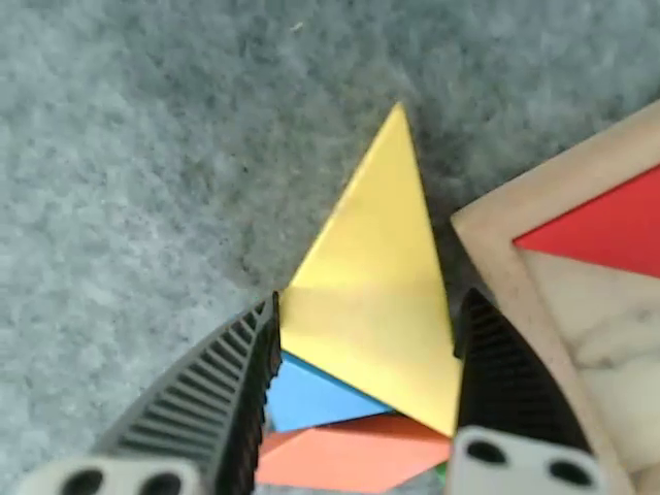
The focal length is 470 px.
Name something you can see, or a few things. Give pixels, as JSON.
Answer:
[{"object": "yellow triangle", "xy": [376, 237]}]

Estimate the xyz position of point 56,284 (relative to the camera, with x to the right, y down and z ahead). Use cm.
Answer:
(-7.1, 1.1, 12.6)

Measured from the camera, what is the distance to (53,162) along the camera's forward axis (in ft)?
0.377

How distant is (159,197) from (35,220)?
0.033m

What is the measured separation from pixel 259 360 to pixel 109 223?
55 mm

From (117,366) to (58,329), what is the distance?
0.064 ft

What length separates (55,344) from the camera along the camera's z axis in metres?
0.137

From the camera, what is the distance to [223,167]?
116 mm

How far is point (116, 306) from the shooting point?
13.6 centimetres

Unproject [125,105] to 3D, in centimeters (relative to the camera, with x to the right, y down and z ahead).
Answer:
(-4.5, -3.2, 10.9)

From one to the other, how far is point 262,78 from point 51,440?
14.1 centimetres

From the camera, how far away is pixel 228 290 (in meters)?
0.133

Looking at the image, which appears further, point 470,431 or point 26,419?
point 26,419

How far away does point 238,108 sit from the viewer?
0.358 feet

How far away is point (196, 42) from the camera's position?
102 millimetres

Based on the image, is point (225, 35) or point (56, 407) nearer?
point (225, 35)

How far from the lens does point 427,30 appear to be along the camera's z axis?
10.1cm

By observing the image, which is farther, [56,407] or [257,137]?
[56,407]
